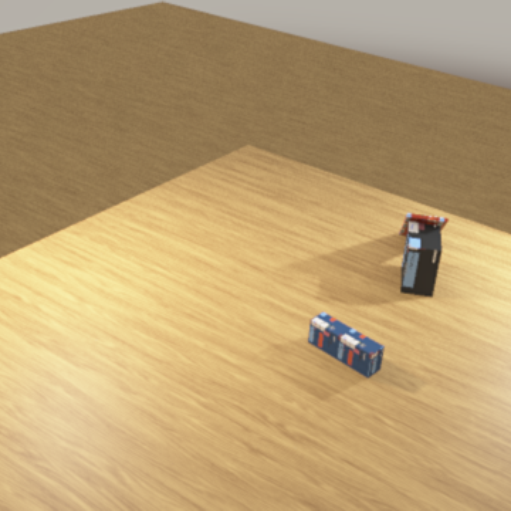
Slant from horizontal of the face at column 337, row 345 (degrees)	89
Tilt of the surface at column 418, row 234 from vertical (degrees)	90
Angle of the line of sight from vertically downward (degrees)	59
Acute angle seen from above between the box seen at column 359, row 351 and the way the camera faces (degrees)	47
